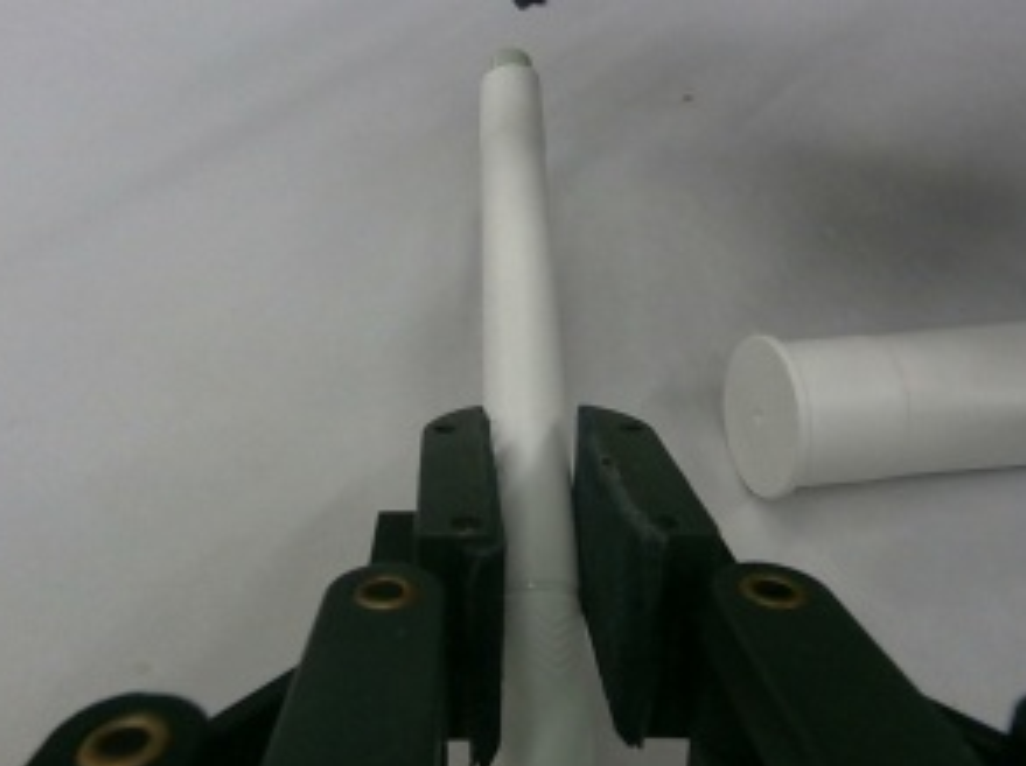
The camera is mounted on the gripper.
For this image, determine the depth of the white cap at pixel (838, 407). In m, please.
That's 0.116 metres.
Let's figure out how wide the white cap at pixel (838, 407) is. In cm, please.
Best guess: 2.8 centimetres.
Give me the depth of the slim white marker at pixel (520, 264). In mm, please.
Its depth is about 120 millimetres.
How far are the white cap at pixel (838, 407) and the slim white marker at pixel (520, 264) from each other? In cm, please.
That's roughly 5.4 centimetres.
